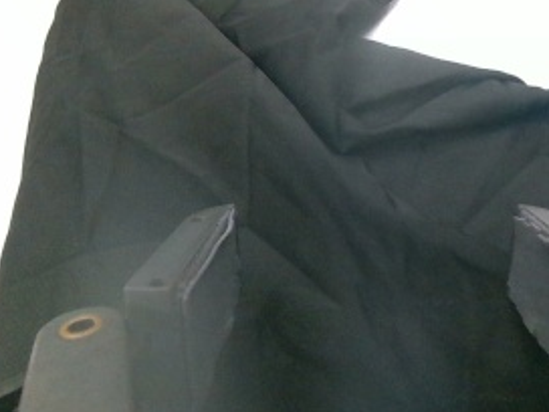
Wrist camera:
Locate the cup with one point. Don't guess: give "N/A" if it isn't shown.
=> N/A
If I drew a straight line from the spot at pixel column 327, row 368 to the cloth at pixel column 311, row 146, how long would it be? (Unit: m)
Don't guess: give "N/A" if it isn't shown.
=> 0.070 meters
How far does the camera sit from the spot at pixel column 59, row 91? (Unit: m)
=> 0.192 meters
